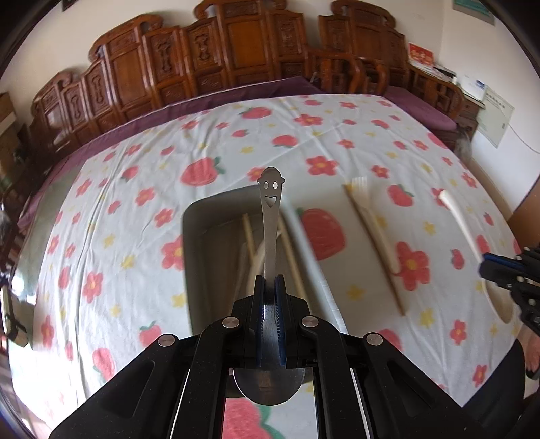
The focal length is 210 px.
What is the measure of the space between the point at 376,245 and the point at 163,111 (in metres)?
1.126

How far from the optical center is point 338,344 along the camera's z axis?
65 millimetres

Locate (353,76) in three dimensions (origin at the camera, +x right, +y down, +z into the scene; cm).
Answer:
(32.3, -59.5, 59.3)

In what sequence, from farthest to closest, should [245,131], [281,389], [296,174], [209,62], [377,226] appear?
1. [209,62]
2. [245,131]
3. [296,174]
4. [377,226]
5. [281,389]

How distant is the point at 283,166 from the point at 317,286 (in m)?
0.215

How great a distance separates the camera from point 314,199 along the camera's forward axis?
11.51 inches

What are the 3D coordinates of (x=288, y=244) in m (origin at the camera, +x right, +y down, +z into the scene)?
(0.022, 0.017, 0.247)

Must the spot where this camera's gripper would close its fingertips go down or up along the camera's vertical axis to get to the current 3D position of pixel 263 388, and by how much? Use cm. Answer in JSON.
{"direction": "down", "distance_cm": 5.3}

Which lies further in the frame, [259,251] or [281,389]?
[259,251]

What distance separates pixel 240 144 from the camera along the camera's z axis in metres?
0.388

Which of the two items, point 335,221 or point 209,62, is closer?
point 335,221

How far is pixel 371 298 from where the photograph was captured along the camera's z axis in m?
0.207

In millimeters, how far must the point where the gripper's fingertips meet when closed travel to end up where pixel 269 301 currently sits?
12

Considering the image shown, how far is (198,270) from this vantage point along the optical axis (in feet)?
0.741

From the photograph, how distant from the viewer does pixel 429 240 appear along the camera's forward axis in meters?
0.239

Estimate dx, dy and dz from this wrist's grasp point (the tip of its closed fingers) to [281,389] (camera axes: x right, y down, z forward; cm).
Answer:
(0.7, 5.3, -4.1)

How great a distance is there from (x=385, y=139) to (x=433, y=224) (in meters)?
0.236

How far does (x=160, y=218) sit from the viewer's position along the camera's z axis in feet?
0.963

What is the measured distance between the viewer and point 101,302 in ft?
0.708

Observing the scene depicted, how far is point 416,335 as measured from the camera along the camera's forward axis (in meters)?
0.173

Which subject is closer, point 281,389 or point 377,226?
point 281,389

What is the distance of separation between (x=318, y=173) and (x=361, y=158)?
0.333ft

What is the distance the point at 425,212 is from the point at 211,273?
0.332 meters

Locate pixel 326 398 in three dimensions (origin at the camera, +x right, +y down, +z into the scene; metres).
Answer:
(0.016, 0.048, 0.043)

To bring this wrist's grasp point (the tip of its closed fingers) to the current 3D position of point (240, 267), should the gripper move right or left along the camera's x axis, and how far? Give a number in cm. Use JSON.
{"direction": "left", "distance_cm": 3.4}

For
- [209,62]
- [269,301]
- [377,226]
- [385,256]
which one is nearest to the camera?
[269,301]

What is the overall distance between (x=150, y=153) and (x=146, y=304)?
0.361 m
